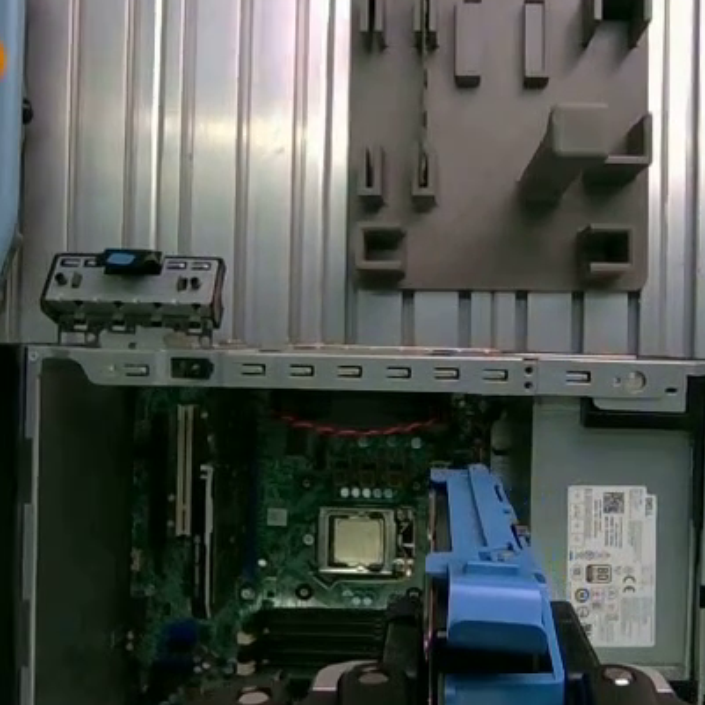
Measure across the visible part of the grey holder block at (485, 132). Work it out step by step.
Real span ≈ 20.1 cm
Endpoints: (350, 132), (649, 132)
Span in pixels = 649 − 350 = 299 px
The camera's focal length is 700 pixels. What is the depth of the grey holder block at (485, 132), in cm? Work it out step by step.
Depth = focal length × real span ÷ span in pixels = 700 × 20.1 ÷ 299 = 47.1 cm
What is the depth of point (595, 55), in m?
0.482
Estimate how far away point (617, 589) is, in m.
0.332
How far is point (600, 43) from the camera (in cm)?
48.1
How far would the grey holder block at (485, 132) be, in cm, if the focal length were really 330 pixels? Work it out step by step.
Depth = focal length × real span ÷ span in pixels = 330 × 20.1 ÷ 299 = 22.2 cm
